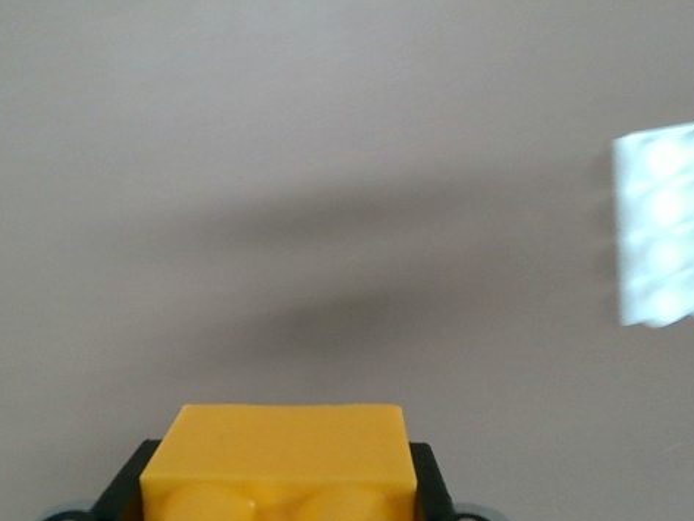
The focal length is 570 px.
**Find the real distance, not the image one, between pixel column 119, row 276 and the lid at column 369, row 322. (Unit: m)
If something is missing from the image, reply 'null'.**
null

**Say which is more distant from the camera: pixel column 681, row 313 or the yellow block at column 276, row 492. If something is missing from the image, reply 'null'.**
pixel column 681, row 313

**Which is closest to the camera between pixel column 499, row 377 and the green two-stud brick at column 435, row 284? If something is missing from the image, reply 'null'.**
null

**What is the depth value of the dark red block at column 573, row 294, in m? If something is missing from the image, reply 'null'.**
null

